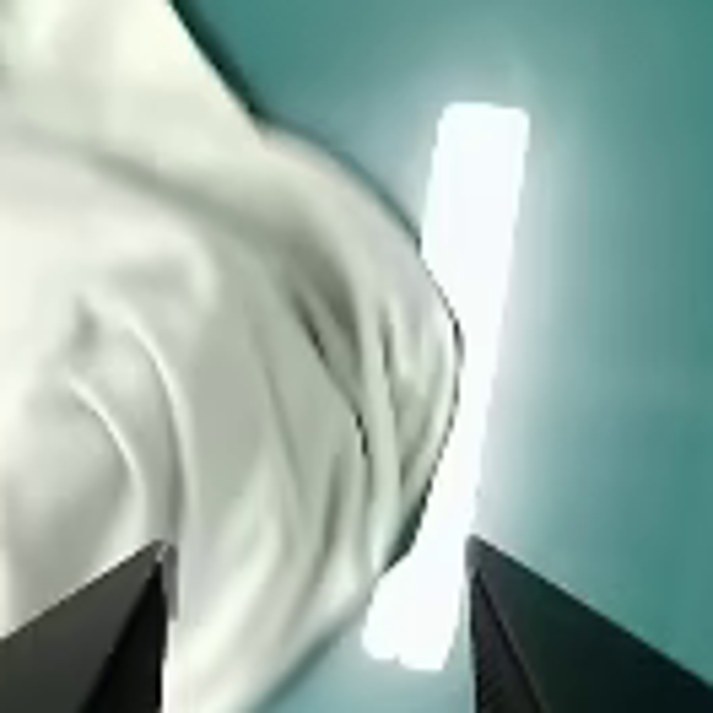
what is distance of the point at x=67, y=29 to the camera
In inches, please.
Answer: 13.8 inches
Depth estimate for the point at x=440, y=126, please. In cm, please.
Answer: 37.0 centimetres
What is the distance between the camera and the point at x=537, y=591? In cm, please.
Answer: 14.6 centimetres
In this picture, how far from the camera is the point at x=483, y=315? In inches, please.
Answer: 14.4 inches
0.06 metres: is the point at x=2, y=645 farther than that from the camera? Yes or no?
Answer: Yes
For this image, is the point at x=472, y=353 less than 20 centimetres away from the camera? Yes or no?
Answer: No
